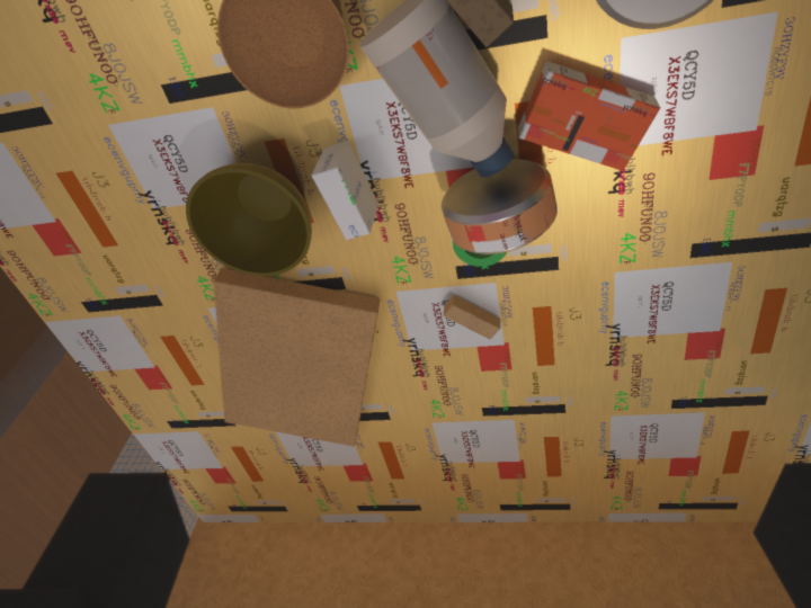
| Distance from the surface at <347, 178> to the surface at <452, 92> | 11.4 centimetres |
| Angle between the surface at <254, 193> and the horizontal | 0° |
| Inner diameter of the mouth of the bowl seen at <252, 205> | 9.8 centimetres |
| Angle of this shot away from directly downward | 41° |
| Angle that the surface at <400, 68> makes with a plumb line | 72° |
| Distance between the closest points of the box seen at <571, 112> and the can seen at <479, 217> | 1.4 centimetres |
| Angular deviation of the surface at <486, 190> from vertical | 0° |
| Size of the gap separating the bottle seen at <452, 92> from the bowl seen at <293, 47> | 1.0 centimetres |
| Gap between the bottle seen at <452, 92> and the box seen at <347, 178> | 6.6 centimetres |
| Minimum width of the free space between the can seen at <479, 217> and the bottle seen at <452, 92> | 0.8 centimetres |
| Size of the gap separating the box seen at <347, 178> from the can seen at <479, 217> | 6.3 centimetres |
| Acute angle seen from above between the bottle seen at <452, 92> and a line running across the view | 54° |
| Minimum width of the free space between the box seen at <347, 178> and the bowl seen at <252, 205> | 2.0 centimetres |
